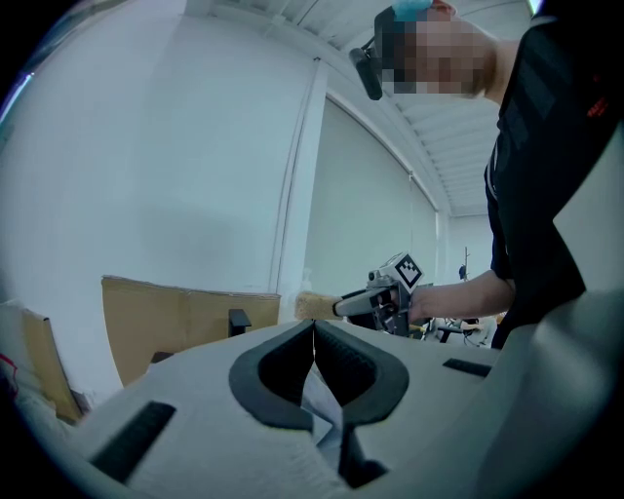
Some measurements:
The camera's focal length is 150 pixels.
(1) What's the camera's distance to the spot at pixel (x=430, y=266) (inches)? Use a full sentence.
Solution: The spot at pixel (x=430, y=266) has a depth from the camera of 104.3 in.
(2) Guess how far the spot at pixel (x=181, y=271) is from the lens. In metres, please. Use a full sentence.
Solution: In camera coordinates, the spot at pixel (x=181, y=271) has a depth of 0.360 m.
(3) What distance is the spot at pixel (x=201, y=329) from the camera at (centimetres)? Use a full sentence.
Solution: The spot at pixel (x=201, y=329) is at a depth of 35.7 cm.
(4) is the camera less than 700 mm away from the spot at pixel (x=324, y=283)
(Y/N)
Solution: N
